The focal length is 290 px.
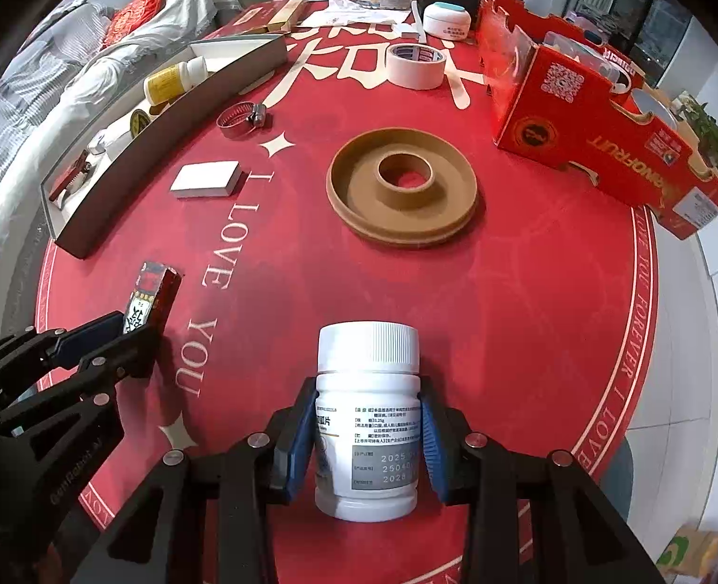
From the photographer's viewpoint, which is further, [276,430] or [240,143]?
[240,143]

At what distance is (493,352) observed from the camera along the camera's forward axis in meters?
0.129

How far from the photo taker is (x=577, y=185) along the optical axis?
16.8 cm

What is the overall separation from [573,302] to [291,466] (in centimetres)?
16.4

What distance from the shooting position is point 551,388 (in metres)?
0.120

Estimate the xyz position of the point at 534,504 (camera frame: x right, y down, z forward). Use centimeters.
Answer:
(5.0, 6.0, 5.5)

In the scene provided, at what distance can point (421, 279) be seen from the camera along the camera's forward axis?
14.3 centimetres

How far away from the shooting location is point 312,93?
0.207 metres

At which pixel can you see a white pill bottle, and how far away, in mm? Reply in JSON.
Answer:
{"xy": [369, 355], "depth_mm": 93}

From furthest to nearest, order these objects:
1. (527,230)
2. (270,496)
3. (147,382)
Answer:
1. (527,230)
2. (147,382)
3. (270,496)

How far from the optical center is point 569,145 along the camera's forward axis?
0.479 ft

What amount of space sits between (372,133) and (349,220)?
0.064 m

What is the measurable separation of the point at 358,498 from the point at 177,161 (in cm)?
25.3

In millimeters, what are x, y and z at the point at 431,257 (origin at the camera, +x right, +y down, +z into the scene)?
(37, -18, 147)

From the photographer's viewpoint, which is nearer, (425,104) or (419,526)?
(419,526)

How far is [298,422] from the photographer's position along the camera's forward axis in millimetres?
83

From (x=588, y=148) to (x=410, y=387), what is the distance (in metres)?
0.204

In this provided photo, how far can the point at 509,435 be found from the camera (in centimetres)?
11.4
